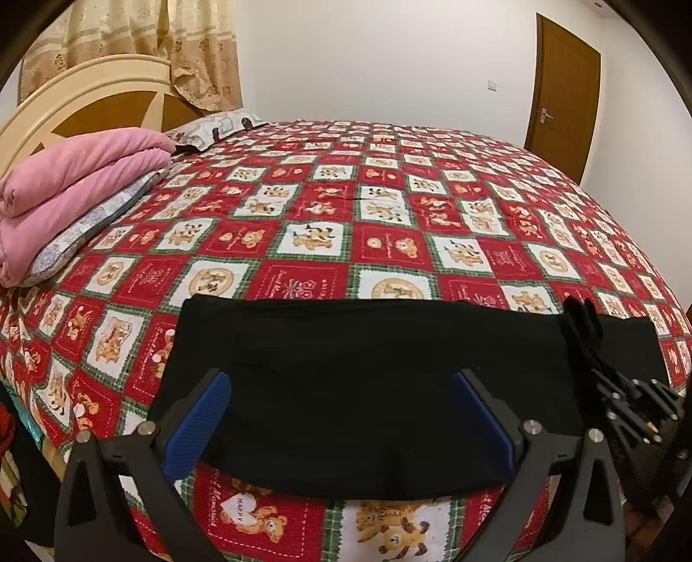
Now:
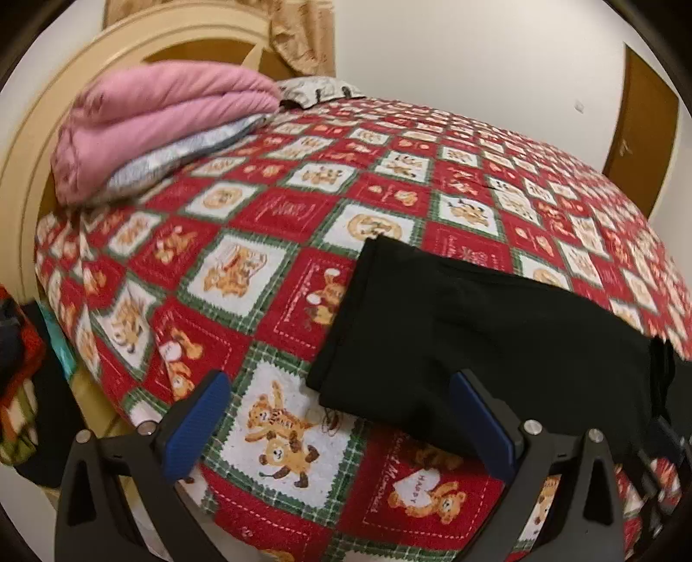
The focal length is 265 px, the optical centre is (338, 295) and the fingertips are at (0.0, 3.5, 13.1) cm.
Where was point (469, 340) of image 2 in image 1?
[261, 380]
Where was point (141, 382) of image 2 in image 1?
[70, 435]
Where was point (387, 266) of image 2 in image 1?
[194, 322]
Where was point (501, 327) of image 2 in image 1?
[299, 362]
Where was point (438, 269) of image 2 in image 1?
[243, 314]
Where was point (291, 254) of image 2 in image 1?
[146, 321]
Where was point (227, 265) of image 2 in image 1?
[108, 337]
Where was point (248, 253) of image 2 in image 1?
[121, 325]
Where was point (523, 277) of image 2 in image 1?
[350, 298]
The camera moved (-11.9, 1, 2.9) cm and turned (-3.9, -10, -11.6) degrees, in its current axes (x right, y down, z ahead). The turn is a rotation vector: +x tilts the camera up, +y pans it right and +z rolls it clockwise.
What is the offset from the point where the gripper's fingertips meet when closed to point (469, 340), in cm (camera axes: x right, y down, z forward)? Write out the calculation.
Same point in image 1: (261, 380)
Lens distortion: too large to triangulate
Depth by eye ≈ 15.6 cm
Right of the camera ≈ 8.6 cm
Down from the camera ≈ 3.0 cm
From the fingertips = (right, down, depth) - fingertips = (8.6, 3.0, 15.6) - (0.0, 3.5, 13.1) = (8.6, -0.5, 2.5) cm
Between the fingers? no
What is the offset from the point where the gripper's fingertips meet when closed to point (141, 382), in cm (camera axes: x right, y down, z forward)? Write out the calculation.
Same point in image 1: (70, 435)
Lens distortion: too large to triangulate
Depth by eye ≈ 16.3 cm
Right of the camera ≈ -16.1 cm
Down from the camera ≈ 7.1 cm
From the fingertips = (right, down, depth) - fingertips = (-16.1, 7.1, 16.3) - (0.0, 3.5, 13.1) = (-16.1, 3.6, 3.2) cm
Between the fingers? no
